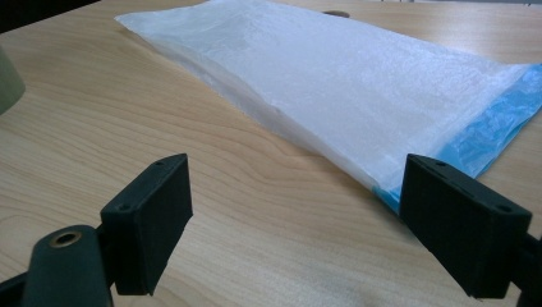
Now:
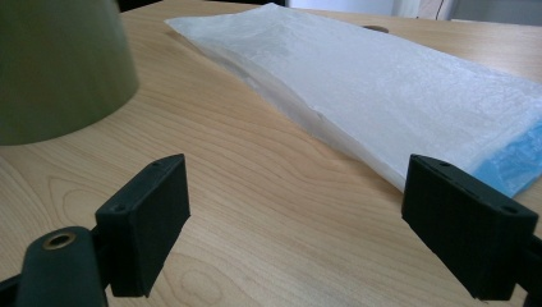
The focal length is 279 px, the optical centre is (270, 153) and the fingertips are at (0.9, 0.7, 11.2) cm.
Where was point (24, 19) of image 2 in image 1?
out of view
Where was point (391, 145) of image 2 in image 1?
[353, 136]
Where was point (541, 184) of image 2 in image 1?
[499, 165]
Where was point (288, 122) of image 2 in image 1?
[247, 119]
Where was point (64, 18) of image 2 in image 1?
out of view
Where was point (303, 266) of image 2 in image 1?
[263, 278]
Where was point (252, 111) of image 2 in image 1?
[209, 111]
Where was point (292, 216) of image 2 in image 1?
[251, 223]
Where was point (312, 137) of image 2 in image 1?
[272, 134]
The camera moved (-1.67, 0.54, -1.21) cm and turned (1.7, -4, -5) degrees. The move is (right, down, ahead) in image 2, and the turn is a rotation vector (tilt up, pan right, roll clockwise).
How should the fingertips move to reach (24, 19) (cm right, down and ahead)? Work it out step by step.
Match in image 1: out of view, so can't triangulate
Depth ≈ 20.2 cm
Right of the camera = (x - centre x) · depth / focal length = (24 - 270) · 20.2 / 279 = -17.8 cm
Down from the camera = (y - centre y) · depth / focal length = (19 - 153) · 20.2 / 279 = -9.7 cm
Offset = (right, down, depth) - fingertips = (-17.8, -9.7, 20.2) - (0.9, 0.7, 11.2) = (-18.7, -10.4, 9.0) cm
Between the fingers? no
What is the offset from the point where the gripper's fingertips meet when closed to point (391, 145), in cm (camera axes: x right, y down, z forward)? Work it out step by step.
Match in image 1: (353, 136)
Lens distortion: small
Corrected for the turn = (353, 136) rotated by (-1.7, 4, 5) degrees = (375, 152)
Shift in x = 375 - 391 = -16 px
Pixels from centre = 375 - 270 = 105 px
Depth = (focal length · move right - pixels from centre · move ahead) / shift = (279 · (-1.67) - 105 · (-1.21)) / (-16) = (-465.93 - (-127.05)) / (-16) = -338.88 / (-16) = 21.2 cm
Right of the camera = (x - centre x) · depth / focal length = (391 - 270) · 21.2 / 279 = 9.2 cm
Down from the camera = (y - centre y) · depth / focal length = (145 - 153) · 21.2 / 279 = -0.6 cm
Offset = (right, down, depth) - fingertips = (9.2, -0.6, 21.2) - (0.9, 0.7, 11.2) = (8.3, -1.3, 10.0) cm
Between the fingers? no
